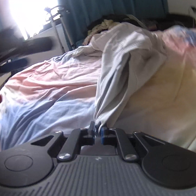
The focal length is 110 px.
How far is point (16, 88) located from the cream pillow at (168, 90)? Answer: 565 mm.
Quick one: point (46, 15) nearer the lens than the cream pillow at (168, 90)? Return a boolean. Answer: False
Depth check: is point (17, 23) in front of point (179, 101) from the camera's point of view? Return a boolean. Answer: False
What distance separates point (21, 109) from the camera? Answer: 291 mm.
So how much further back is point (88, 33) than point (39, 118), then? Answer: 1099 mm.
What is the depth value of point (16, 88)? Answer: 416 mm.
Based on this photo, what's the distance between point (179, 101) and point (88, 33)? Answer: 1481 mm.
